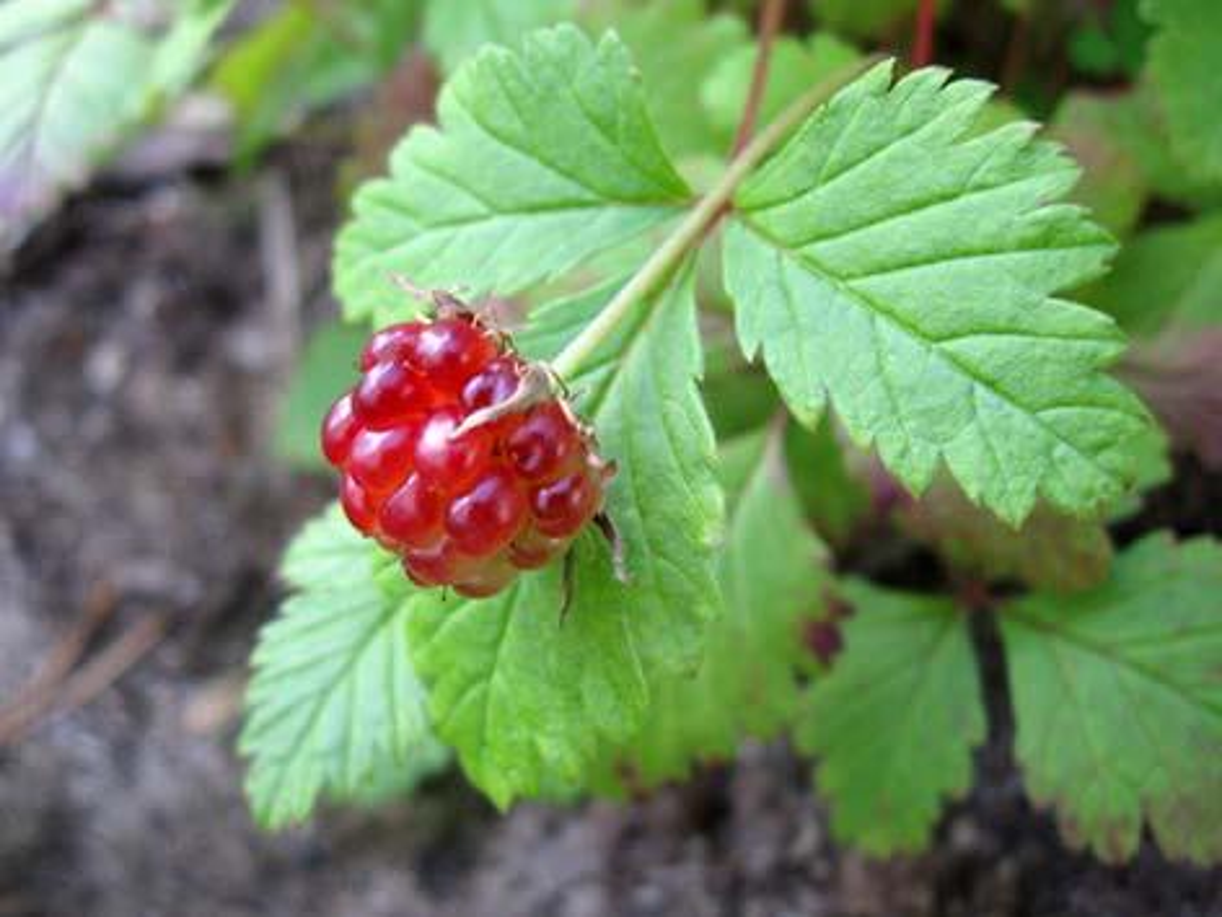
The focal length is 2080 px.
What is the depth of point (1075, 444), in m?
0.112
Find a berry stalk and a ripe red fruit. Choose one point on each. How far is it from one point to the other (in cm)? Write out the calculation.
Berry stalk: at (697, 221), depth ≈ 12.6 cm
Ripe red fruit: at (467, 470), depth ≈ 10.7 cm
Difference in the image plane ≈ 2.0 cm
Depth difference = 12.6 - 10.7 = 1.9 cm
Straight-line distance = √(difference in the image plane² + depth difference²) = √(2.0² + 1.9²) = 2.8 cm
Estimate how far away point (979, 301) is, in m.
0.115
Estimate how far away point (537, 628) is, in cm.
12.0
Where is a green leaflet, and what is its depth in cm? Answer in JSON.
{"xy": [938, 299], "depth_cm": 11.6}
